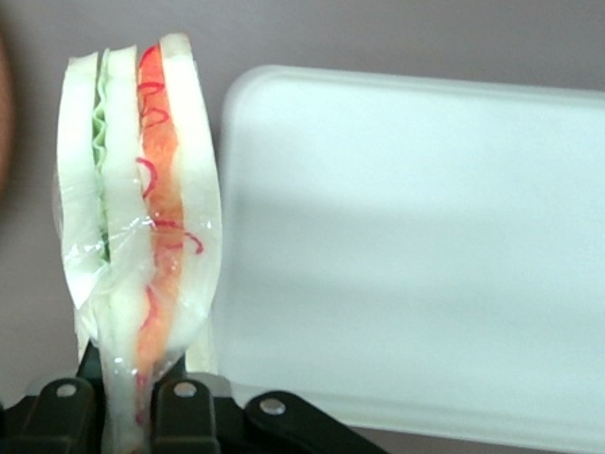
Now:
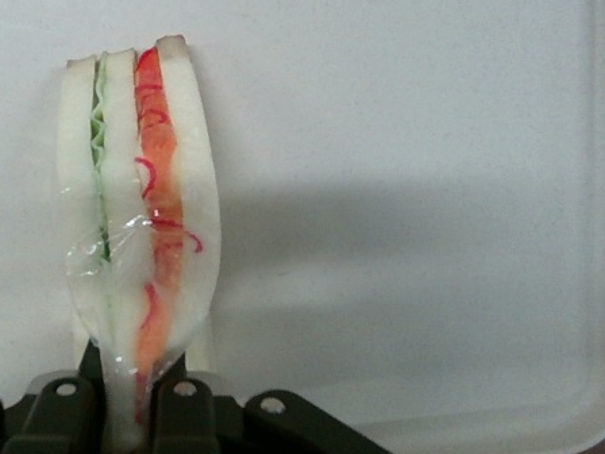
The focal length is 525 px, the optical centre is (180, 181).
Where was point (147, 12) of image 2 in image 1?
[482, 171]
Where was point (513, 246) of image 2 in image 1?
out of view
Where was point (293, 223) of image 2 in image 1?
[531, 298]
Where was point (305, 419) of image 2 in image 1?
on the gripper
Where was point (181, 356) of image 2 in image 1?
on the gripper
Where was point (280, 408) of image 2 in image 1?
on the gripper
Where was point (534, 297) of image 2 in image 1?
out of view
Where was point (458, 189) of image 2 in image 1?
out of view
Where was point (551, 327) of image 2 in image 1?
out of view
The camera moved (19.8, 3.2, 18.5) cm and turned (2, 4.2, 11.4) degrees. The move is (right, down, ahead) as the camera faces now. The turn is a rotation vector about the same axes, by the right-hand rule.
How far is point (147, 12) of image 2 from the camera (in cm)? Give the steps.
Match in image 1: (482, 171)
Lens distortion: small
With the camera's turn undone = (482, 171) rotated by (-2, -4.2, -11.4) degrees = (427, 136)
Disparity in x = 427 - 147 = 280 px
Pixels from centre = 427 - 180 = 247 px
Depth = (focal length · move right - pixels from centre · move ahead) / disparity = (525 · 19.8 - 247 · 18.5) / 280 = (10395 - 4569.5) / 280 = 5825.5 / 280 = 20.8 cm
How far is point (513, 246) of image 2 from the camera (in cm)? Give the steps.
Match in image 1: out of view, so can't triangulate
Depth ≈ 22.2 cm
